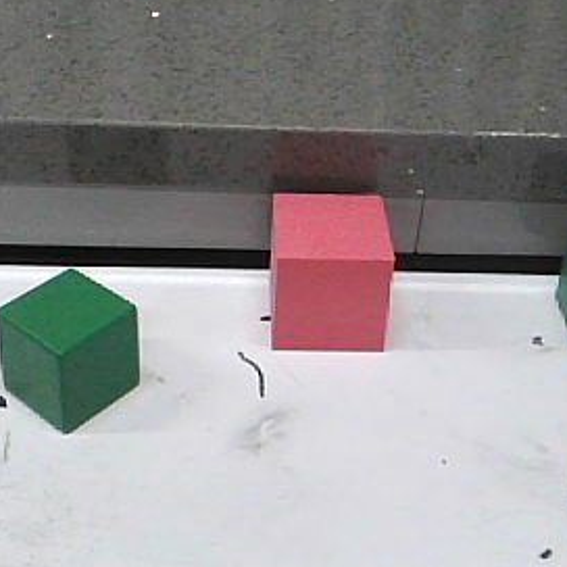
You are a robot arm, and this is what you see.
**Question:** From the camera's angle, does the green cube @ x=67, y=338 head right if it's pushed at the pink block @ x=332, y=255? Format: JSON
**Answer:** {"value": "yes"}

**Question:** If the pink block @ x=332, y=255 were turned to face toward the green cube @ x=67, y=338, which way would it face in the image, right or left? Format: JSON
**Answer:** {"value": "left"}

